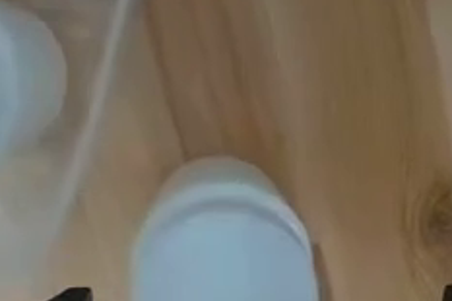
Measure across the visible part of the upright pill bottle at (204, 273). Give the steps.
True span ≈ 3.5 cm
Edges: (129, 273), (317, 273)
Span in pixels = 317 - 129 = 188 px
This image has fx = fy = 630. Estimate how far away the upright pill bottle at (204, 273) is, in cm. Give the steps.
Depth = focal length * true span / span in pixels = 630 * 3.5 / 188 = 11.7 cm
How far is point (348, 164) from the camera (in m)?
0.18
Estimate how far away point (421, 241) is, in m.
0.19
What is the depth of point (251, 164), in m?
0.18
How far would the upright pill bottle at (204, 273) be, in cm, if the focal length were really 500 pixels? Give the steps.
Depth = focal length * true span / span in pixels = 500 * 3.5 / 188 = 9.3 cm
